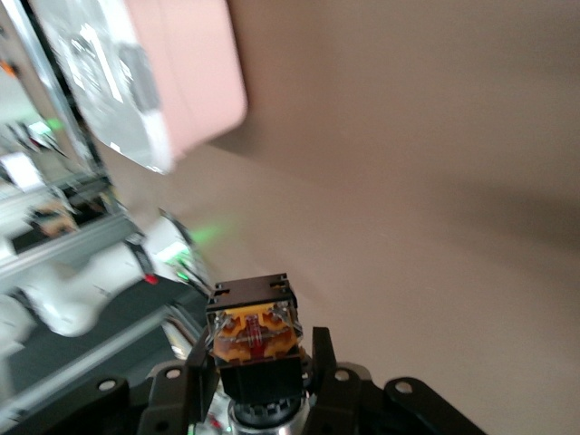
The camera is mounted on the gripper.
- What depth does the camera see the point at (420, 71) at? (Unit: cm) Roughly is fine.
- 29 centimeters.
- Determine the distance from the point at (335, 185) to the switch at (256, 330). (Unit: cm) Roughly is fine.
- About 32 centimeters apart.
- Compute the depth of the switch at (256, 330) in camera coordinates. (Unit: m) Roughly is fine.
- Estimated at 0.14 meters.
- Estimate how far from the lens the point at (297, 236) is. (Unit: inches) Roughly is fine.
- Maybe 22 inches.
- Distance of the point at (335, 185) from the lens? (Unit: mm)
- The depth is 435 millimeters.
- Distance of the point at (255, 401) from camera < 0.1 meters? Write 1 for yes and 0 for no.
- 0
